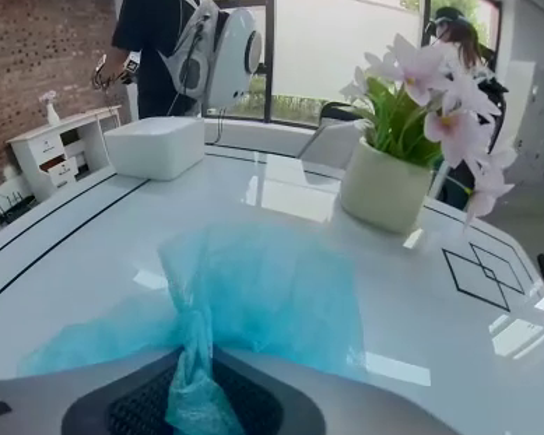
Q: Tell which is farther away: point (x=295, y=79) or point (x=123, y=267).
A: point (x=295, y=79)
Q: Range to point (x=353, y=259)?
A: 20.4 centimetres
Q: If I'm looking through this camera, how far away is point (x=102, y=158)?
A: 189.4 centimetres
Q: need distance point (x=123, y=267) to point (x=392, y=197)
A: 26.8 centimetres
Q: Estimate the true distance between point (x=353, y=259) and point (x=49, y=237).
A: 32.3 centimetres
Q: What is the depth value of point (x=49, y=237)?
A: 14.9 centimetres
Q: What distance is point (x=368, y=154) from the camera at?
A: 23.2 centimetres
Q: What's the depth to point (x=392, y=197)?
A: 22.5 centimetres
